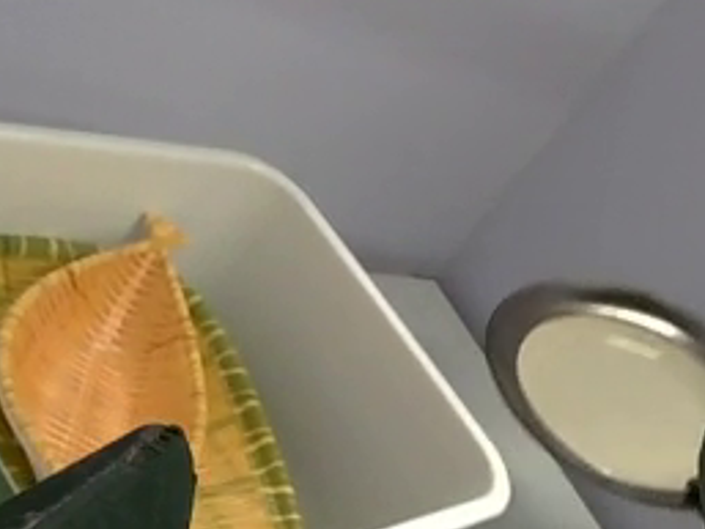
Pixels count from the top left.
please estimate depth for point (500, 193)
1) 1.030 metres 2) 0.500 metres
1

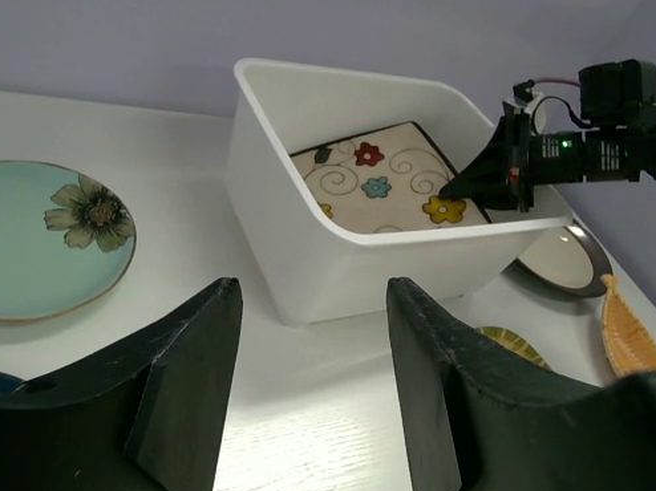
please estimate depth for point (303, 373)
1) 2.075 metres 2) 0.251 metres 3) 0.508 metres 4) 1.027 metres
3

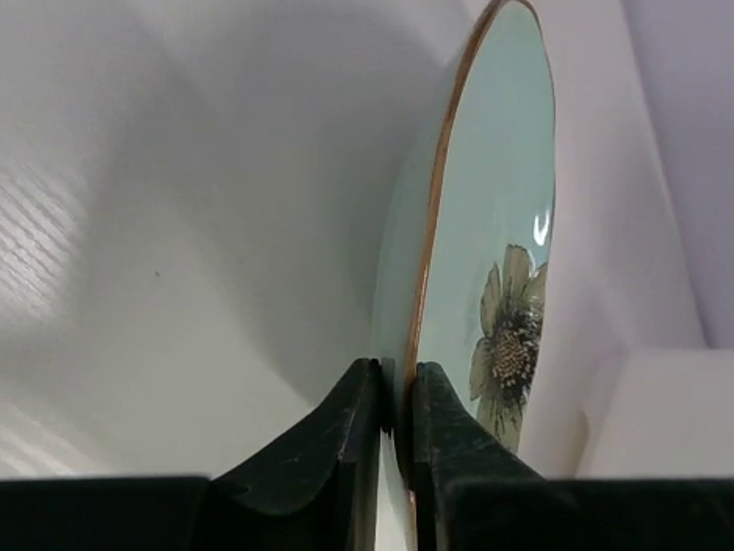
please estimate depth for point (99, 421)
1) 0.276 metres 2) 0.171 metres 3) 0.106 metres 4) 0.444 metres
2

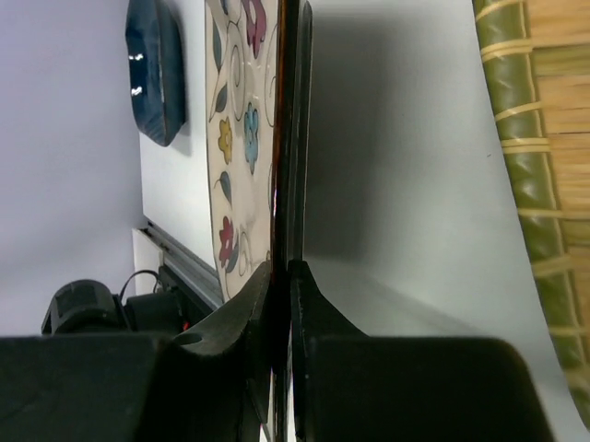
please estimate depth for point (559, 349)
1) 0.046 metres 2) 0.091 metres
2

